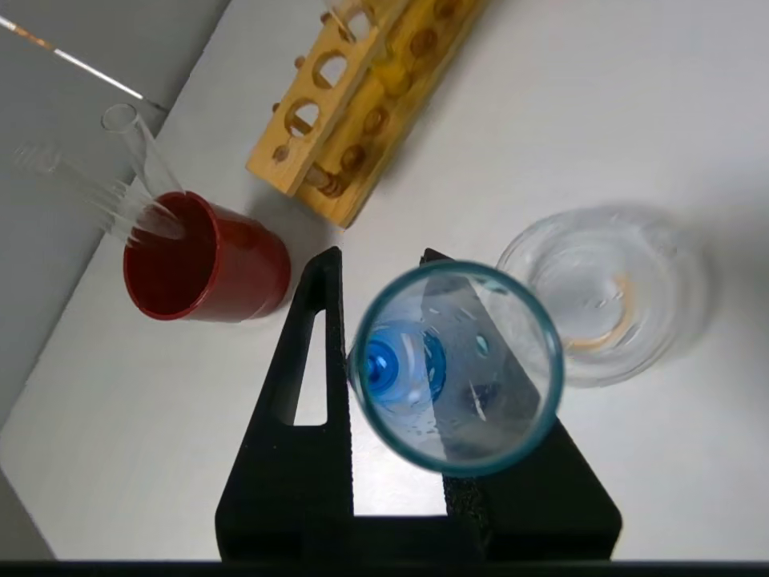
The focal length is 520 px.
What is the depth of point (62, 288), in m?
0.49
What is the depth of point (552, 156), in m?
0.31
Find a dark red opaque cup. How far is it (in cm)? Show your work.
Pixel: (192, 273)
Edge pixels: (123, 254), (288, 259)
Size in pixels = sqrt((288 - 123)**2 + (259 - 254)**2) = 165 px
Real size ~ 11.0 cm
Depth = focal length * real size / size in pixels = 520 * 11.0 / 165 = 34.7 cm
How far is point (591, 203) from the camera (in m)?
0.30
